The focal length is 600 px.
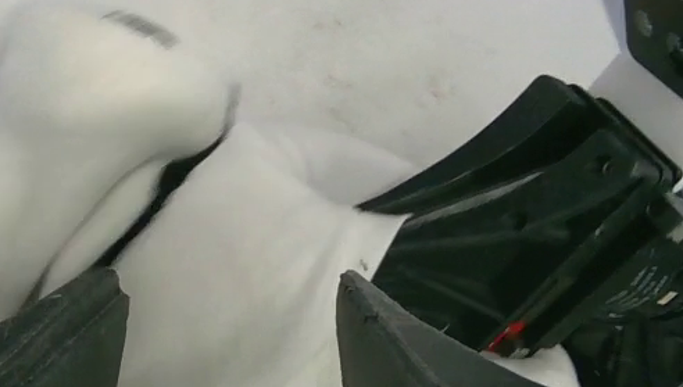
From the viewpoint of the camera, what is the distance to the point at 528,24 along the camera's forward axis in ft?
2.17

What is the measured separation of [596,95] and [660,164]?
0.04m

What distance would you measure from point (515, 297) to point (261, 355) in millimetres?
93

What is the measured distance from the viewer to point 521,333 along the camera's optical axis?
0.780 ft

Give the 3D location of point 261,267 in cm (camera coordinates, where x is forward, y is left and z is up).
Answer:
(20.4, 2.8, -2.5)

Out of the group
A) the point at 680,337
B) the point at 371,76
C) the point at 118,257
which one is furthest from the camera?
the point at 371,76

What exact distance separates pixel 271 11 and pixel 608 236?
1.201 ft

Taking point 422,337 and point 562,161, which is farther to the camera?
point 562,161

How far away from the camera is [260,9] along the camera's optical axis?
0.50m

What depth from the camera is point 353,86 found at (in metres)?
0.54

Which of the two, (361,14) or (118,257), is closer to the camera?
(118,257)

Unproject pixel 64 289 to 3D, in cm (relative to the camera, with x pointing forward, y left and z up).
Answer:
(11.6, 5.7, -2.0)

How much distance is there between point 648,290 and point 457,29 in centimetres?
41.7

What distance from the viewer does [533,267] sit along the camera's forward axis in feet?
0.72

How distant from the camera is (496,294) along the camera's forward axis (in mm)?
228

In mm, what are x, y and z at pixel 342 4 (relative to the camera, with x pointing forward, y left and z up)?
(544, 1, 167)

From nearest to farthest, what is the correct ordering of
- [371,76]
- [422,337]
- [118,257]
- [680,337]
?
[422,337]
[118,257]
[680,337]
[371,76]

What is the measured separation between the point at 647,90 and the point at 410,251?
9.7 centimetres

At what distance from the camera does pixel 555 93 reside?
0.23 m

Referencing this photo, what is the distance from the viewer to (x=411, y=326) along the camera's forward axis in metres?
0.11

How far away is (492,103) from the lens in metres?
0.62

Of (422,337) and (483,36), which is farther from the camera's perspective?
(483,36)

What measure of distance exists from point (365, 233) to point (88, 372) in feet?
0.43
